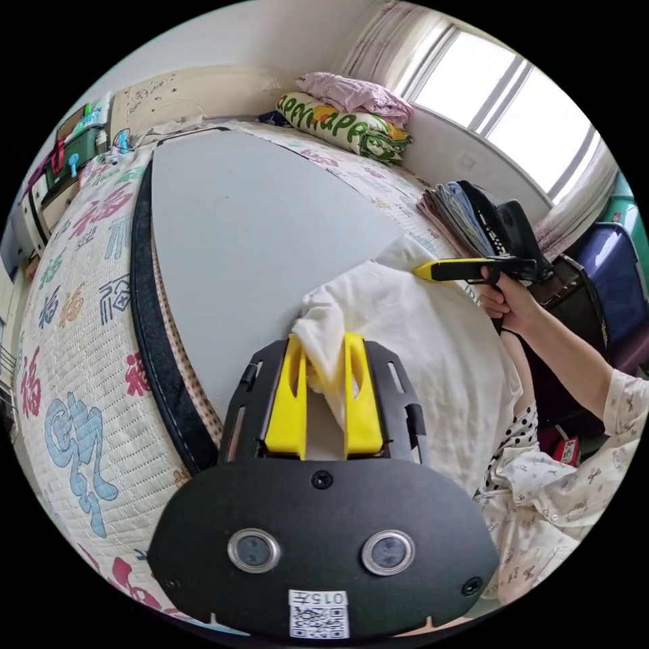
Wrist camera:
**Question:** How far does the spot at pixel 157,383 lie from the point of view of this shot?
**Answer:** 171 mm.

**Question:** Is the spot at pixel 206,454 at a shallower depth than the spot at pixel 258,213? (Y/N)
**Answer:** Y.

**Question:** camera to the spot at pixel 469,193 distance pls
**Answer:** 547 mm.

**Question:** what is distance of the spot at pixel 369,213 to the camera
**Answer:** 442 mm.

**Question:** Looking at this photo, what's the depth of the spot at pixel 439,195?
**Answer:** 642 mm.

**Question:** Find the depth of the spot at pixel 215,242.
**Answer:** 273 mm.

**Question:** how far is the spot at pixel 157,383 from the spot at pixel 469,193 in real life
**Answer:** 1111 mm.

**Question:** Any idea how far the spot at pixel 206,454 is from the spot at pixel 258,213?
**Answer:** 414 mm.

